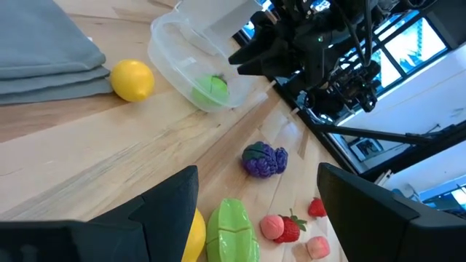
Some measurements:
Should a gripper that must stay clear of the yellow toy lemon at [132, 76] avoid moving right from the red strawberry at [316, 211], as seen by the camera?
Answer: No.
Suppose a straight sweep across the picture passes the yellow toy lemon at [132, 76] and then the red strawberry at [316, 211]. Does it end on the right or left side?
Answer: Right.
